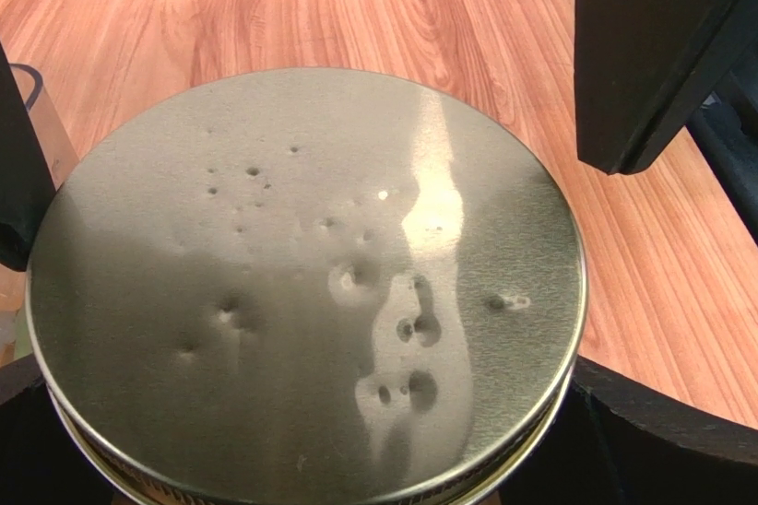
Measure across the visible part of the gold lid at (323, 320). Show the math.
Real size ≈ 7.4 cm
Edges: (27, 320), (583, 320)
Size in the image = 583 - 27 = 556 px
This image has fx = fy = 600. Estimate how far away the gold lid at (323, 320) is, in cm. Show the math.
Distance = focal length * real size / size in the image = 600 * 7.4 / 556 = 8.0 cm
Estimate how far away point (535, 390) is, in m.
0.073
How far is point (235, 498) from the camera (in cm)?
6.6
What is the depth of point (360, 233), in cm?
8.7
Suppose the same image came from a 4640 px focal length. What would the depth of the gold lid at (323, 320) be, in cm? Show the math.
Distance = focal length * real size / size in the image = 4640 * 7.4 / 556 = 61.8 cm
